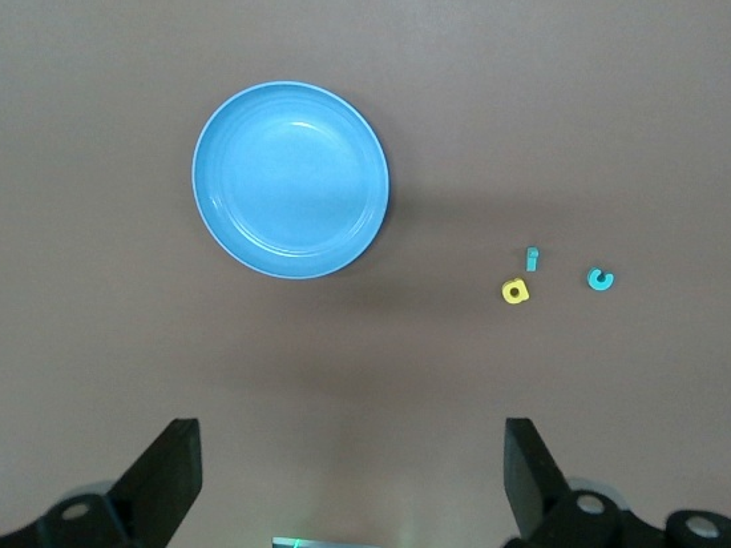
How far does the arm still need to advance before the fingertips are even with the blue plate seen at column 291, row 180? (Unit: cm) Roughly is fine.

38 centimetres

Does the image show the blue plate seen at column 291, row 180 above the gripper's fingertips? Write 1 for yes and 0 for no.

1

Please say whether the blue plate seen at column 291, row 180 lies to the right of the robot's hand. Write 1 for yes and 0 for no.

0

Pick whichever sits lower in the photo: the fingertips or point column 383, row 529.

point column 383, row 529

